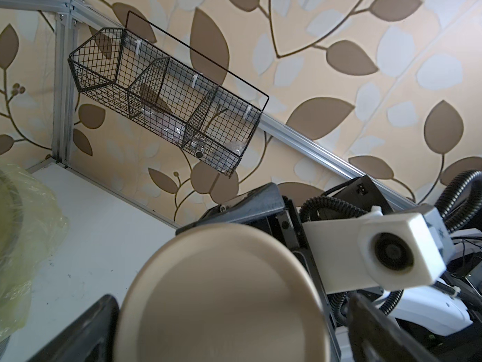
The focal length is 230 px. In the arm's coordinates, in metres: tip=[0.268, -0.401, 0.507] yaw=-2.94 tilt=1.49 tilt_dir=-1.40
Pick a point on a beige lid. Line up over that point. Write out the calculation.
Beige lid: at (222, 311)
Where the gripper would land: (234, 307)
Gap right in the image ≈ -0.007 m
Gap up in the image ≈ -0.007 m
Image right, in the arm's axes = (cos(yaw), sin(yaw)) = (cos(-2.94), sin(-2.94)) = (-0.980, -0.200)
Image up, in the arm's axes = (-sin(yaw), cos(yaw)) = (0.200, -0.980)
Move = gap right * image right + gap up * image up = -0.007 * (-0.980, -0.200) + (-0.007) * (0.200, -0.980) = (0.005, 0.008) m
New position = tip + move = (0.268, -0.401) + (0.005, 0.008) = (0.273, -0.393) m
Distance to move = sqrt(0.005^2 + 0.008^2) = 0.009 m
Lined up before the move (within 0.02 m)? 0.009 < 0.02, so yes
